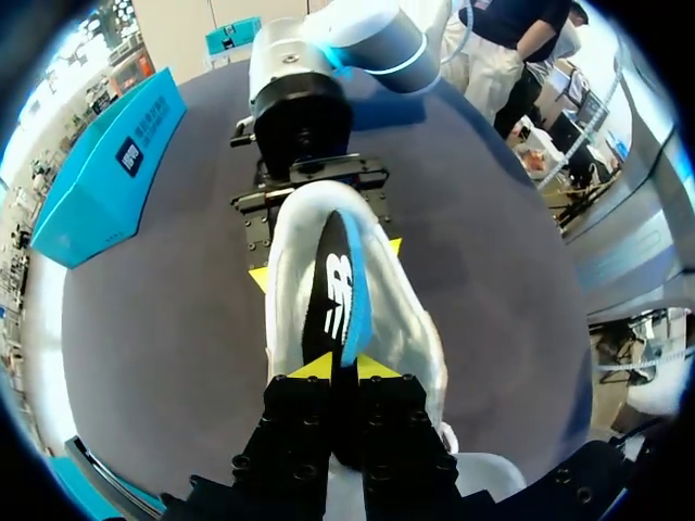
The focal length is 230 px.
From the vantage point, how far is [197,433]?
0.505 ft

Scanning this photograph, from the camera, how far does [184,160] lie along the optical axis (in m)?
0.284

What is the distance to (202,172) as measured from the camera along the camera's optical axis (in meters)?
0.270

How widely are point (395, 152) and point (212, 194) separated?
250mm

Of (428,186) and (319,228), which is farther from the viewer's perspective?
(428,186)

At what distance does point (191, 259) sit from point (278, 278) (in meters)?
0.169

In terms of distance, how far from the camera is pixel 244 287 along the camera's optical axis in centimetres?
21.3

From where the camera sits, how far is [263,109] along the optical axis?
109mm

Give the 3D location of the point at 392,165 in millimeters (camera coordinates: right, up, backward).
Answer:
(59, 127, -269)

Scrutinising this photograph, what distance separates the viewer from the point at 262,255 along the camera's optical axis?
0.534 feet

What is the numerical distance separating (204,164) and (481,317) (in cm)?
41.6

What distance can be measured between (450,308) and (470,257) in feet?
0.212

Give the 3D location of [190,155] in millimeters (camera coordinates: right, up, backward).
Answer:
(-260, 183, -287)

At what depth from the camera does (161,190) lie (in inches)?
10.34

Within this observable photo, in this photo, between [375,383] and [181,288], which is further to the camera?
[181,288]

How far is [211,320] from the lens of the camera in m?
0.199

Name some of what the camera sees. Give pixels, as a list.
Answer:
- black-and-blue insole (331, 292)

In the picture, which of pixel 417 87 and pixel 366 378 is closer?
pixel 366 378
